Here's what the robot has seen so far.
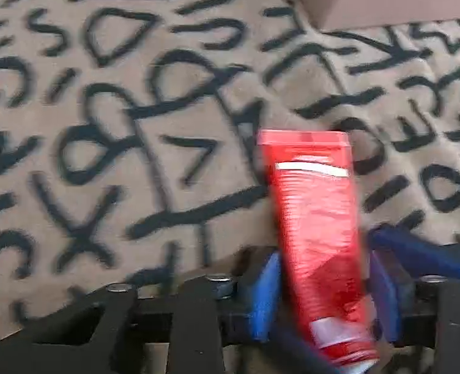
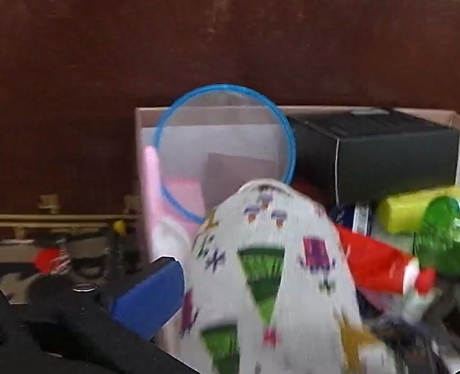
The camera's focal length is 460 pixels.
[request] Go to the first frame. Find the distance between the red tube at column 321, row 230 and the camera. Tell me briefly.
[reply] It's 15.4 cm away.
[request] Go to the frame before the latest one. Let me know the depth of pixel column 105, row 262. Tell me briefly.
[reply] 15.4 cm or so.
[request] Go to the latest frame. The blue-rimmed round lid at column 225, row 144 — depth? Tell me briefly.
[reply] Estimated at 31.9 cm.
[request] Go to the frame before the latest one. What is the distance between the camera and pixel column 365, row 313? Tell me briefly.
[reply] Maybe 14.0 cm.
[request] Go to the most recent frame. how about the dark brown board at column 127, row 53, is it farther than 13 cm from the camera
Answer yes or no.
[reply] Yes
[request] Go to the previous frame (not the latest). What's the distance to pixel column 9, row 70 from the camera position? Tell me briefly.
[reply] Pixel column 9, row 70 sits about 17.9 cm away.
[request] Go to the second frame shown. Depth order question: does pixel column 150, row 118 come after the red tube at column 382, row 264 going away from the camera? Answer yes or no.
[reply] Yes
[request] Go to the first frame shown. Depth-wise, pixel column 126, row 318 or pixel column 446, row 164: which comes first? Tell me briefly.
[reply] Pixel column 126, row 318 is nearer the lens.
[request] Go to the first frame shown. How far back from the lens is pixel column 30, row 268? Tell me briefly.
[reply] 14.8 cm or so.
